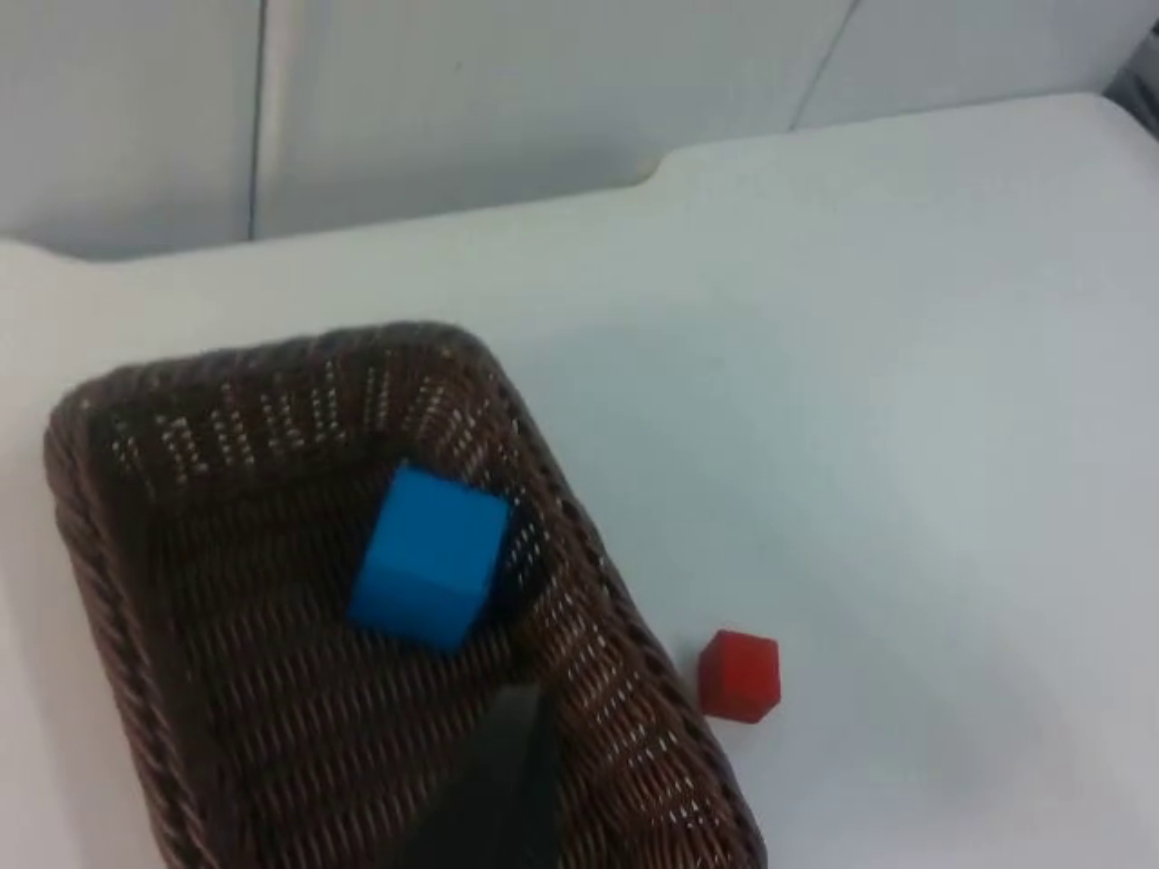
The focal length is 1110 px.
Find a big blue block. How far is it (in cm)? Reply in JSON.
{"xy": [430, 556], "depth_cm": 43.9}
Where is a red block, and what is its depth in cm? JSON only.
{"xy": [739, 672], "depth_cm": 49.3}
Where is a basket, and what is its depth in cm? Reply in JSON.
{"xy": [218, 725], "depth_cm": 43.5}
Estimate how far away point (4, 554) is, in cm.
46.2
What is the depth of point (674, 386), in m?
0.63
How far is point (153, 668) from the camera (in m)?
0.38
